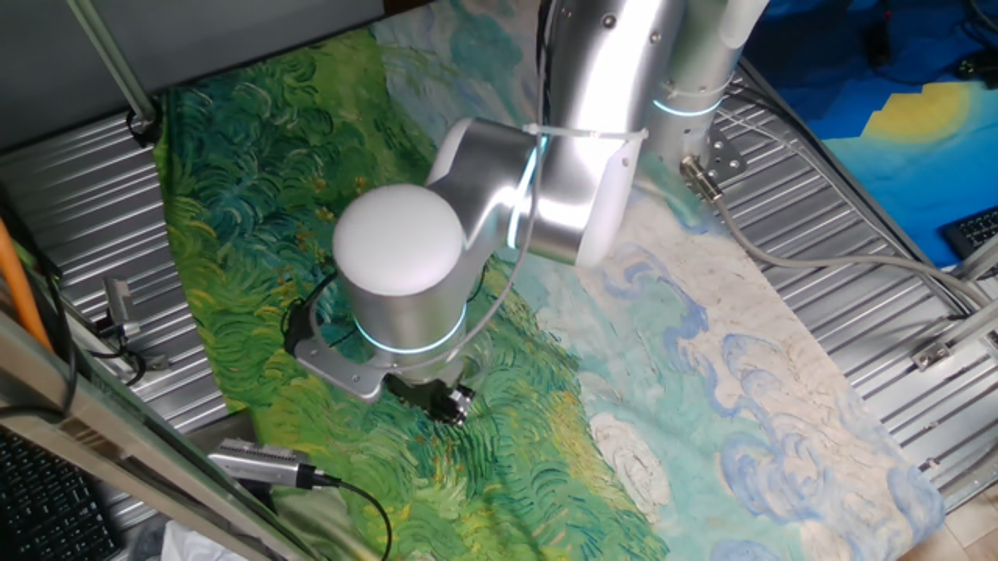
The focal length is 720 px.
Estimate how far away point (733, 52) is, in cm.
98.7
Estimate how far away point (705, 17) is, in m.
0.93
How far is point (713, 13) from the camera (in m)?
0.91
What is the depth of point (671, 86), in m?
1.04
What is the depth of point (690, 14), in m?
0.94
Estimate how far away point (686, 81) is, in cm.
102.5
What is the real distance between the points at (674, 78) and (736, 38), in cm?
10.4
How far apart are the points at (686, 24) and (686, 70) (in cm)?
7.0
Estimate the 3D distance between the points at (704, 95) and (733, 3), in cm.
18.1
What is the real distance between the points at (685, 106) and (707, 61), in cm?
9.1
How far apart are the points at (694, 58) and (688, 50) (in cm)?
1.4
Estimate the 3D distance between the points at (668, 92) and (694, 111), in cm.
5.4
